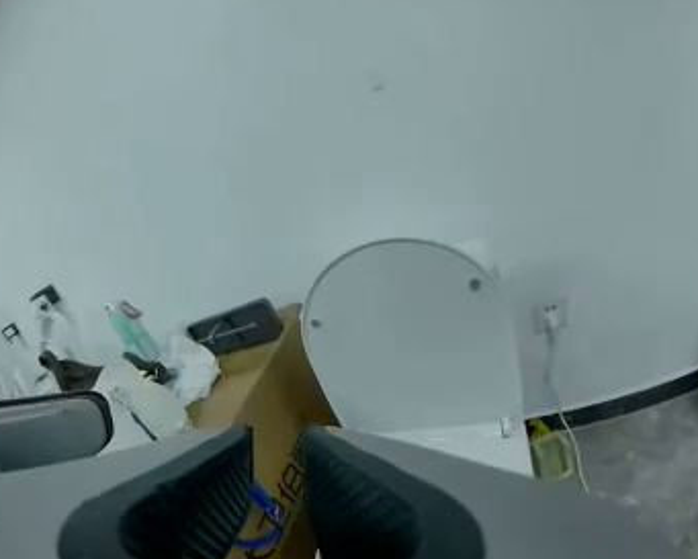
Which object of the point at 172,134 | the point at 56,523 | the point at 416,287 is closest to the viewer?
the point at 56,523

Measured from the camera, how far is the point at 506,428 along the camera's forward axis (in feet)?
1.781

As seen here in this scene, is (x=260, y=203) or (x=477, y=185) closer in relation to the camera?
(x=477, y=185)

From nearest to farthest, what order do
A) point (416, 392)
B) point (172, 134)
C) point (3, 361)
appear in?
point (416, 392)
point (172, 134)
point (3, 361)

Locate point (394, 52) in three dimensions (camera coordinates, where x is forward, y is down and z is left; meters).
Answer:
(0.537, -0.440, -0.109)

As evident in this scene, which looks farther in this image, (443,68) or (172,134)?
(172,134)

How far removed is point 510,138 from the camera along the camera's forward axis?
57.4 cm

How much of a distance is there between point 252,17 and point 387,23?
0.961ft

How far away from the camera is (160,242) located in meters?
0.848

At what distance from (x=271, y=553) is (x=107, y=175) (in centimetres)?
113.9

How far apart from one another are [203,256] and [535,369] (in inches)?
38.54

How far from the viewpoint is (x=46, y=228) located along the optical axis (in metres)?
0.954

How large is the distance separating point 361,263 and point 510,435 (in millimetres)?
423

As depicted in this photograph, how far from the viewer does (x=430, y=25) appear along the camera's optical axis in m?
0.504

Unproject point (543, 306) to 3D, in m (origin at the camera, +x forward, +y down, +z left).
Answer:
(0.716, 0.063, -0.466)

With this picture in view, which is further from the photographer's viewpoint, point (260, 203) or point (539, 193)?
point (260, 203)

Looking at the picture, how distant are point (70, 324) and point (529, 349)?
2005 millimetres

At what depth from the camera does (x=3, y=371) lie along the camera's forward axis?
1.565m

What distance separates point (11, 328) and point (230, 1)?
2.846 m

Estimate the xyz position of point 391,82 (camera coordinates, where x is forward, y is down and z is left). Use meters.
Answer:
(0.566, -0.387, -0.101)

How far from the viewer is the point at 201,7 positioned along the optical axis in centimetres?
52.2

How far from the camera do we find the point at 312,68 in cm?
57.2

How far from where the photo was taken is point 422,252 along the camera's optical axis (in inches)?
18.94
